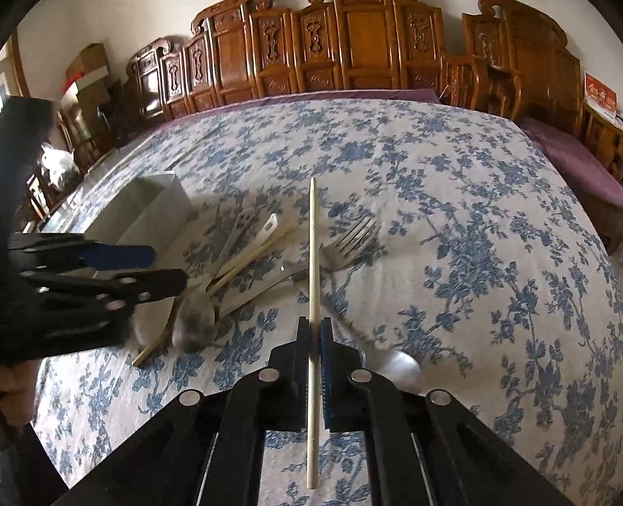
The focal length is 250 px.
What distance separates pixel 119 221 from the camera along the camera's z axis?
0.28 m

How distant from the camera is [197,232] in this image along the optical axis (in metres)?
0.26

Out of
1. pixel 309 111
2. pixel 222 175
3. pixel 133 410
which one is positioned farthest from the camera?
pixel 309 111

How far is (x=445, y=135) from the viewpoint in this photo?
0.34m

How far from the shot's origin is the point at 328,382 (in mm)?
76

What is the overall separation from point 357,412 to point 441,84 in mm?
1236

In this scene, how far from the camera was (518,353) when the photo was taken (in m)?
0.12

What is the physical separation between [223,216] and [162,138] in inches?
22.38

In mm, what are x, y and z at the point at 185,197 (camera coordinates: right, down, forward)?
(-152, -68, 274)

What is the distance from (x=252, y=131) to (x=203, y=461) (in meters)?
0.50

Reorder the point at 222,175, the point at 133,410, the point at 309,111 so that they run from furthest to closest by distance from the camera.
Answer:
1. the point at 309,111
2. the point at 222,175
3. the point at 133,410

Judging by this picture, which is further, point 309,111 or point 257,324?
point 309,111

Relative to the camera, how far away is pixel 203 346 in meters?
0.17

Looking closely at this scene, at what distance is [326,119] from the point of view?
0.43 m

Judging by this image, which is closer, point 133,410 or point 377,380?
point 377,380

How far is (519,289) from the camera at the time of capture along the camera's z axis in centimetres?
15.6

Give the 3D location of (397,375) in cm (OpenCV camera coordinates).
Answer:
(5.1, 7.2, 13.1)

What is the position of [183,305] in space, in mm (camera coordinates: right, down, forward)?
(-106, 42, 187)

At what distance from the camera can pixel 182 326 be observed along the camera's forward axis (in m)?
0.18

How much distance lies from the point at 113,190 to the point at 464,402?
2.248 feet

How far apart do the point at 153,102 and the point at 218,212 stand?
1.76 metres

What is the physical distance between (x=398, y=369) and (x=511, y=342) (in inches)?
3.65

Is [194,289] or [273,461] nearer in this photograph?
[273,461]
